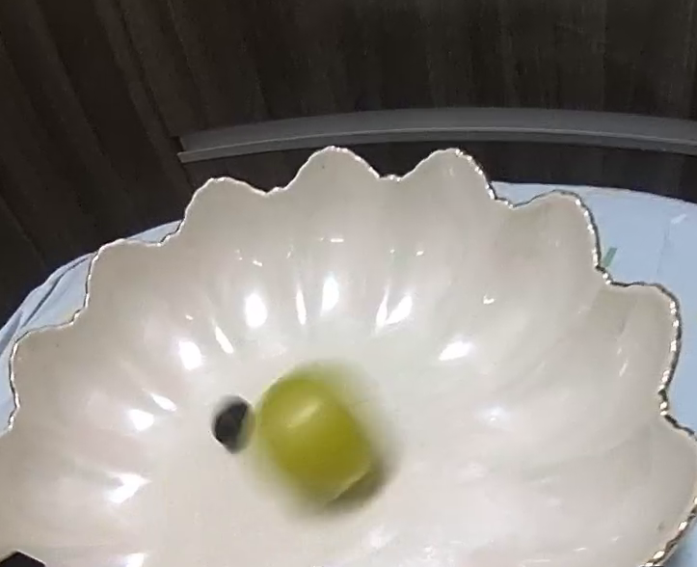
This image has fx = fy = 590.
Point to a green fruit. [315, 443]
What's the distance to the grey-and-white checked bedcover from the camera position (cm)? not in view
